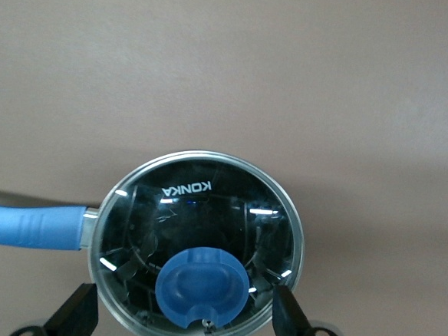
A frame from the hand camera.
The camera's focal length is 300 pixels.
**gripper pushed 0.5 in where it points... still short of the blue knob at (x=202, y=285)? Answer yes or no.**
Yes

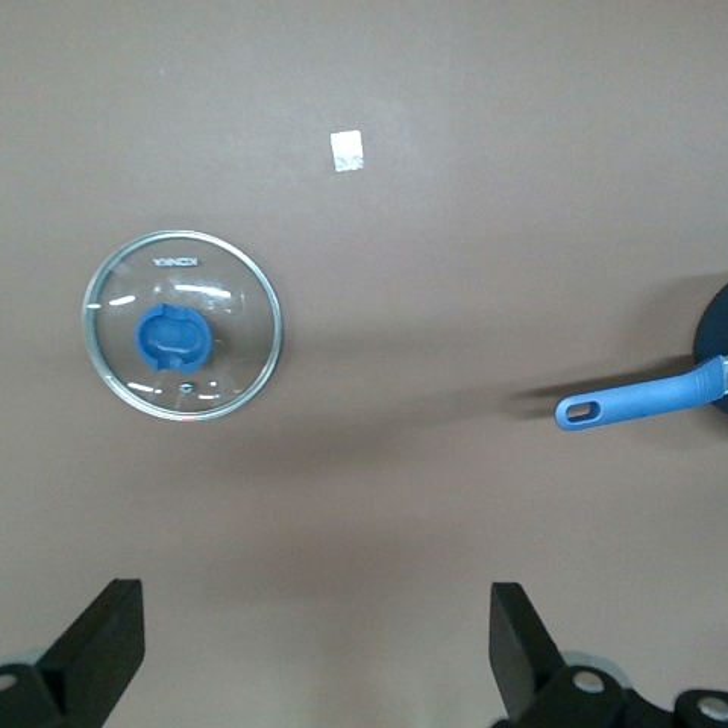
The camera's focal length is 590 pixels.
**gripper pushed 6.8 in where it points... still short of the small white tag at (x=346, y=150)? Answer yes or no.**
Yes

